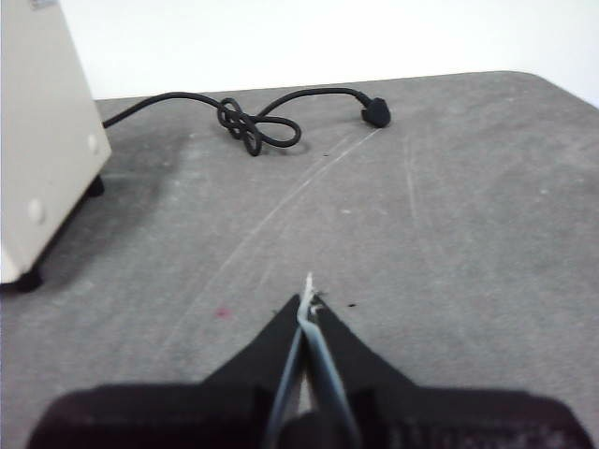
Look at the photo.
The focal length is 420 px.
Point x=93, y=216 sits 392 mm from the camera.
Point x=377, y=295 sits 286 mm from the camera.
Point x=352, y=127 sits 529 mm from the camera.
